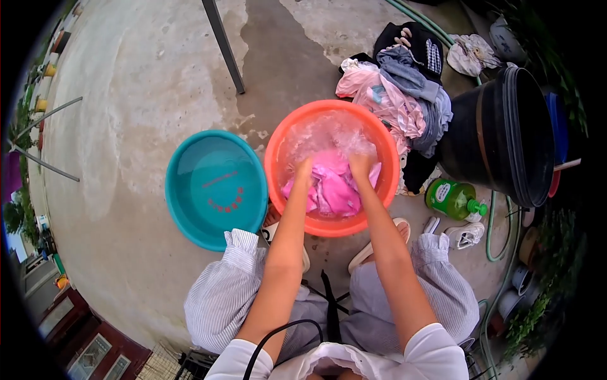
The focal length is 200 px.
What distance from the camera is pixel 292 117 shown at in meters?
0.489

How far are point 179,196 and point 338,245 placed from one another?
0.569 m

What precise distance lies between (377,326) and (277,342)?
21.5cm

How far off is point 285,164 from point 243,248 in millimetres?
274

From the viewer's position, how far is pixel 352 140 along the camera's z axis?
49.6 centimetres

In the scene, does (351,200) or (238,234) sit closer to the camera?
(238,234)

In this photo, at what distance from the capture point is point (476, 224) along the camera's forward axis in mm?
551

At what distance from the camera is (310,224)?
537 millimetres

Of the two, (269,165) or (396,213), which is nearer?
(269,165)

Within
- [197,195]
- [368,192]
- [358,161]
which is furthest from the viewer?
[197,195]

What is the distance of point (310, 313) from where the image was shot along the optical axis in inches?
16.81

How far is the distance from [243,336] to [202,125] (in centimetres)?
67.0

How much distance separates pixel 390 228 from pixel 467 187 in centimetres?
35.0

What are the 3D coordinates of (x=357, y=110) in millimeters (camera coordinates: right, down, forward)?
(154, -207, 473)

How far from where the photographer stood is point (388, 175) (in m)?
0.505

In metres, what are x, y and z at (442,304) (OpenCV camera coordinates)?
(0.246, 0.200, 0.221)

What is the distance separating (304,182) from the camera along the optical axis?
1.528ft

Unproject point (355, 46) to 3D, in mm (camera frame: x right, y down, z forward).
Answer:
(201, -511, 545)

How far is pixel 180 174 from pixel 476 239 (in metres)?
1.121

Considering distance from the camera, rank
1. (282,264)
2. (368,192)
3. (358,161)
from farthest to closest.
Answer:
(358,161) > (368,192) > (282,264)

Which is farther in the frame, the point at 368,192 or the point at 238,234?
the point at 368,192

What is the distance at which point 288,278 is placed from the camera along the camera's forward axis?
30.1 cm

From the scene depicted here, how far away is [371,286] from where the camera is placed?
0.377 meters
